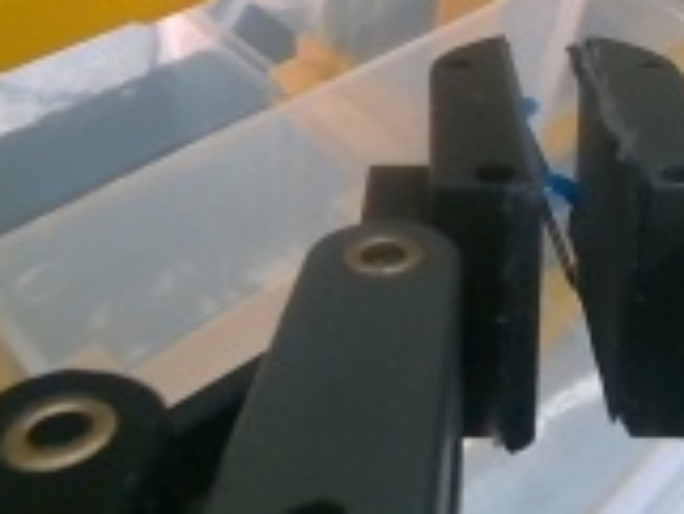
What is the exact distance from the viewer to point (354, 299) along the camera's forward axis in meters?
0.07

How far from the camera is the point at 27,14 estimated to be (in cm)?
11.7

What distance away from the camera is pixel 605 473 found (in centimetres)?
30.9

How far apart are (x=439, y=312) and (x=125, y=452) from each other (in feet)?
0.08

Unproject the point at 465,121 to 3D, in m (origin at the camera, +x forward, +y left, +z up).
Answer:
(0.097, -0.013, 0.015)

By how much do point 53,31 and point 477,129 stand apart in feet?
0.19

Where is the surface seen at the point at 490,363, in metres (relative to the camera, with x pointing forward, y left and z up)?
(0.090, -0.015, -0.010)

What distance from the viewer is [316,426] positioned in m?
0.06

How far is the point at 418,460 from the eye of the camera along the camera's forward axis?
59mm

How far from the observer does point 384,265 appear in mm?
79

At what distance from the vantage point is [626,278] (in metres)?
0.09

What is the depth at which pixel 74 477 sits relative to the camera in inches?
2.45

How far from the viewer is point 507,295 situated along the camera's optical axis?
8.8cm

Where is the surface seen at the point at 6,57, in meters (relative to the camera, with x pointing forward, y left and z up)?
(0.118, 0.040, 0.024)
